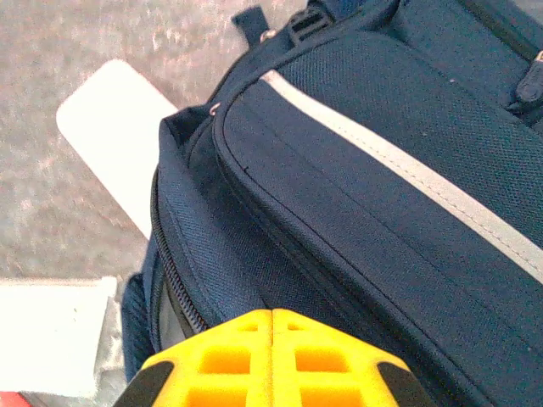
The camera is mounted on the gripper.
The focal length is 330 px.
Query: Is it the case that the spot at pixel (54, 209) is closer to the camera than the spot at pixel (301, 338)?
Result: no
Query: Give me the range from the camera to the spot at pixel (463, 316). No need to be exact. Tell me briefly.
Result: Close to 136 millimeters.
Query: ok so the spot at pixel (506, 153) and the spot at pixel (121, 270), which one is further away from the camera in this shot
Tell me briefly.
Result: The spot at pixel (121, 270) lies farther out.
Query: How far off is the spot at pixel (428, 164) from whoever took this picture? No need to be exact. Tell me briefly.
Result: Depth: 171 millimeters.
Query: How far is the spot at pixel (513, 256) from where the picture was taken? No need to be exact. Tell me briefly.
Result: 149 millimeters or so.
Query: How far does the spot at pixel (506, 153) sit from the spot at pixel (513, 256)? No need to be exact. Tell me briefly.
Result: Straight line: 54 millimeters.
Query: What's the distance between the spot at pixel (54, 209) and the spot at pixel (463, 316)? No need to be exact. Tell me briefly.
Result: My estimate is 348 millimeters.
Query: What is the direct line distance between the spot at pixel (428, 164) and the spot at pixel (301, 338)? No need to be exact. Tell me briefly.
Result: 132 millimeters
